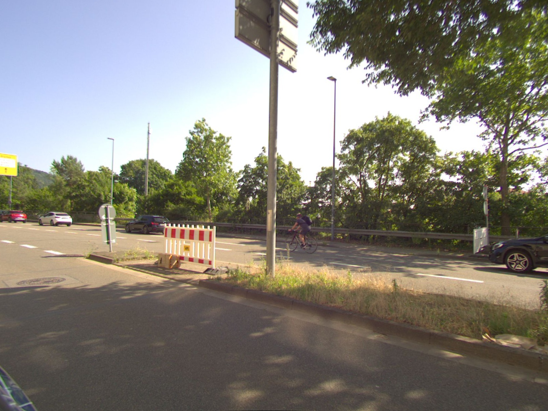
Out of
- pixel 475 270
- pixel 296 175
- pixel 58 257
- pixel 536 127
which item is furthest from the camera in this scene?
pixel 296 175

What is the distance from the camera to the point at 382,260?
11.7 meters

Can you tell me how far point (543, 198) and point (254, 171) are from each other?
59.1 feet

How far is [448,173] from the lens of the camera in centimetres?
2240

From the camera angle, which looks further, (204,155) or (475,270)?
(204,155)

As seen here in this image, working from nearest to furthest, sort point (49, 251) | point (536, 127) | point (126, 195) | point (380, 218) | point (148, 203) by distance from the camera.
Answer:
point (49, 251), point (536, 127), point (380, 218), point (148, 203), point (126, 195)

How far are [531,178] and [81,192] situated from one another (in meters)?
48.3

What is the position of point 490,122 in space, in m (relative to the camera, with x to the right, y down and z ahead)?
(13.26, -4.98, 21.15)

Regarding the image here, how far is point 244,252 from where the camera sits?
13.1 m

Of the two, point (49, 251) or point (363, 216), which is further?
point (363, 216)

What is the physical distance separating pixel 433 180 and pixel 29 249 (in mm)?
19352

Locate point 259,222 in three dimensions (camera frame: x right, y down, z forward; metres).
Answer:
(-1.17, 1.26, 26.74)

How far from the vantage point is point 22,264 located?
9.04 m

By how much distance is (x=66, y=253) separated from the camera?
11.1m

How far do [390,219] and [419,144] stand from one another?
4.72 meters

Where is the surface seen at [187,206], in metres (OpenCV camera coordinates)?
(-8.83, 0.10, 34.71)

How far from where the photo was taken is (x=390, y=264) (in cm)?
1085

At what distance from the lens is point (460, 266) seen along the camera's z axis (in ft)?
35.6

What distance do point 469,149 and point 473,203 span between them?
16.3 ft

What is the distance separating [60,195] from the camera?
52.6 m

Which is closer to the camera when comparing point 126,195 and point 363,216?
point 363,216

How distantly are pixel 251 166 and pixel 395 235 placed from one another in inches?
557

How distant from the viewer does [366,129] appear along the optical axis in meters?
23.2
